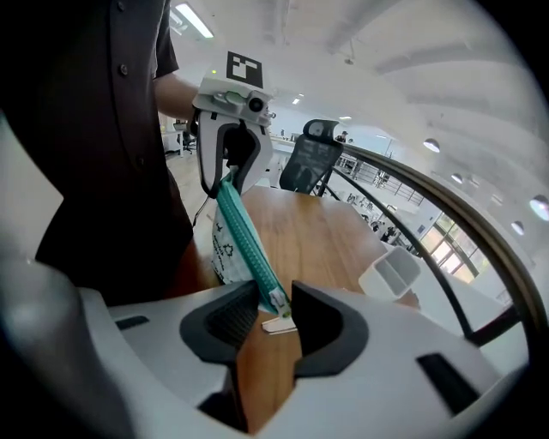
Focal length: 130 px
Depth-wise, the surface at (171,138) exceeds the surface at (209,281) by 260.0 cm.
Depth-wise, the surface at (315,139) exceeds the surface at (339,254) by 58.7 cm.
Depth-wise, the surface at (257,198) exceeds the surface at (208,236) by 18.7 cm.
